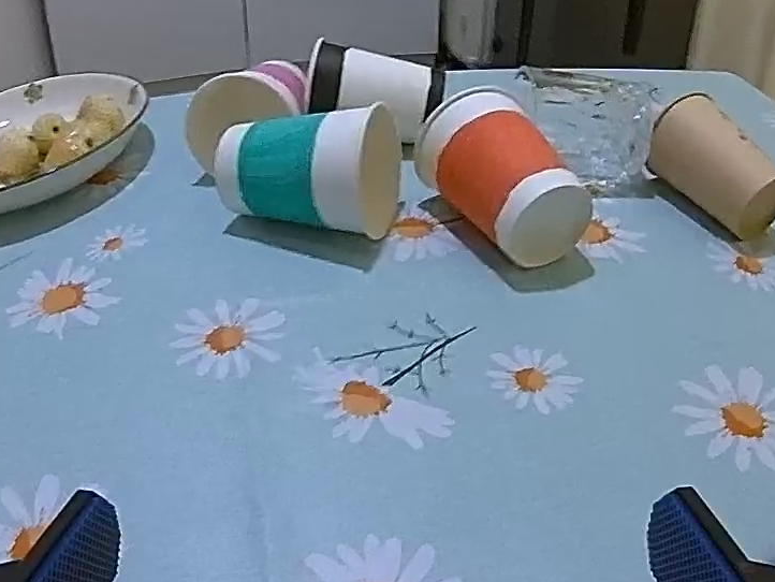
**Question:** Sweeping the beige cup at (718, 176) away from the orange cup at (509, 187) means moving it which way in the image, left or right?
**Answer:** Right.

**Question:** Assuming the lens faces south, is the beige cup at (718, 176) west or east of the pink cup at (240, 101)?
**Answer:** West.

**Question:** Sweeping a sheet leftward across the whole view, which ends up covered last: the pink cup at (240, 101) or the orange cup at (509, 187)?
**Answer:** The pink cup.

